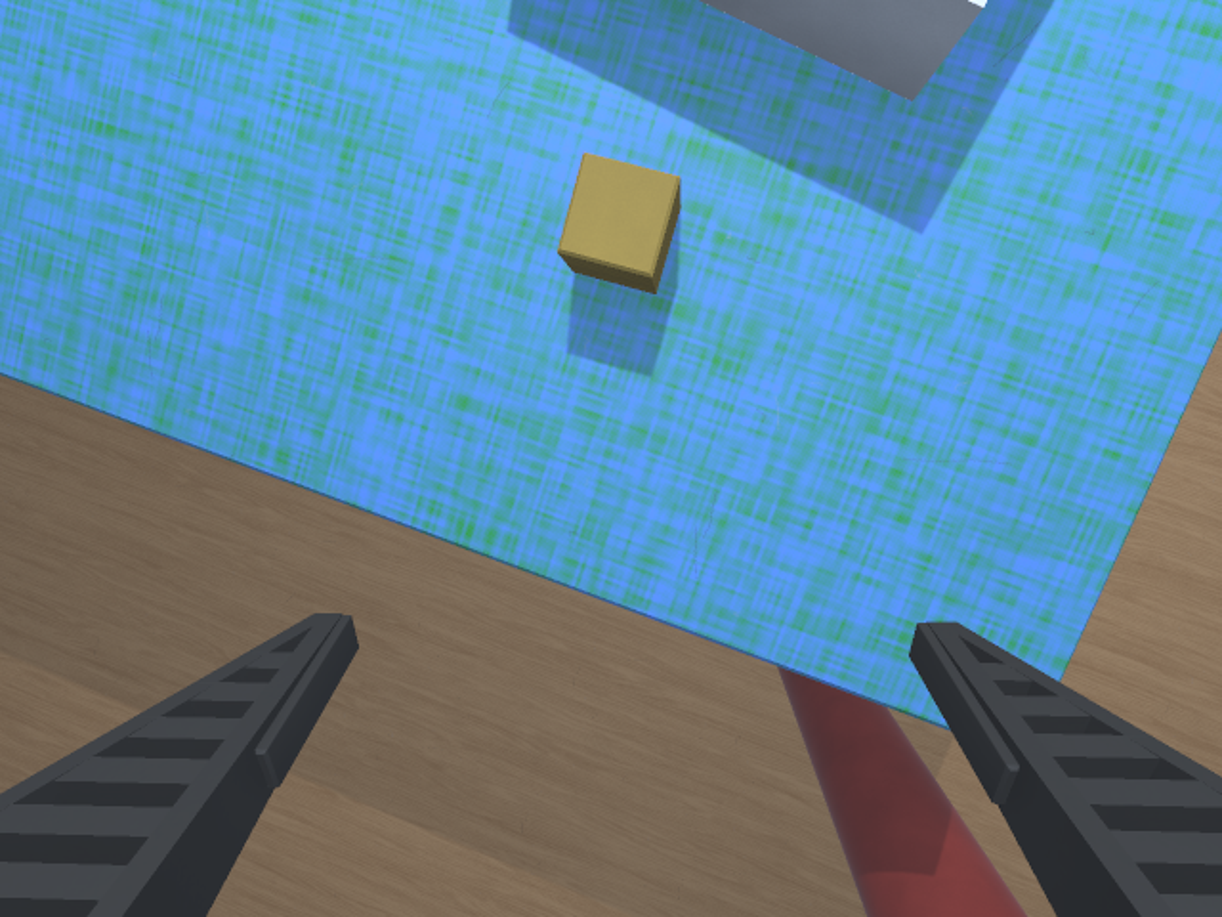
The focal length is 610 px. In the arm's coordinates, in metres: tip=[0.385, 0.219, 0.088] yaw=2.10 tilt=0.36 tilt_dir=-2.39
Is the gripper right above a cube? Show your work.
Cube: pixel (621, 222)
Going straight down, the gripper lands at: (660, 503)
Offset right in the picture ≈ -0.012 m
Offset up in the picture ≈ 0.098 m
Picture right, in the arm's axes = (cos(yaw), sin(yaw)) = (cos(2.10), sin(2.10)) = (-0.505, 0.863)
Picture up, in the arm's axes = (-sin(yaw), cos(yaw)) = (-0.863, -0.505)
Move = offset right × picture right + offset up × picture up = -0.012 × (-0.505, 0.863) + 0.098 × (-0.863, -0.505) = (-0.079, -0.060) m
Goal = tip + move = (0.385, 0.219) + (-0.079, -0.060) = (0.306, 0.159) m
Length of the move = √((-0.079)² + (-0.060)²) = 0.099 m
Lined up (within 0.02 m)? 0.099 ≥ 0.02, so no
